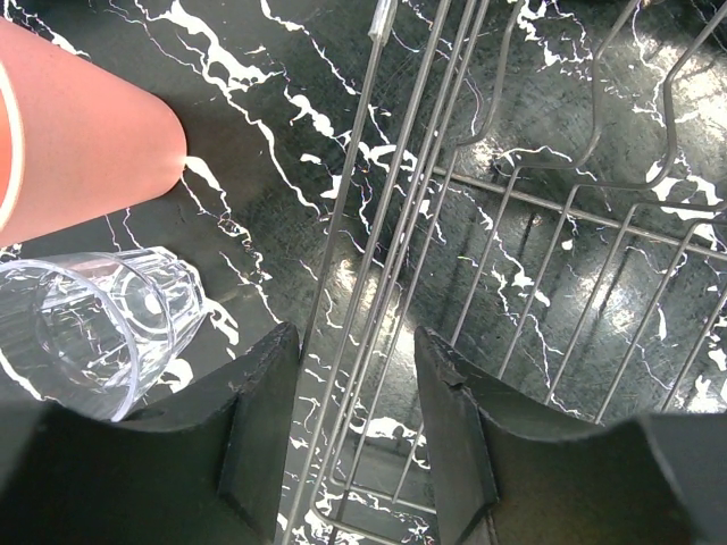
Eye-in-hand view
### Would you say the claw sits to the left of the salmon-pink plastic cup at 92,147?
No

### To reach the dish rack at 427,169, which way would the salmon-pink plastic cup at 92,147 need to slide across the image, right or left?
Right

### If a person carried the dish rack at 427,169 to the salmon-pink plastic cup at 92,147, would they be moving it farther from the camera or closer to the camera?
Closer

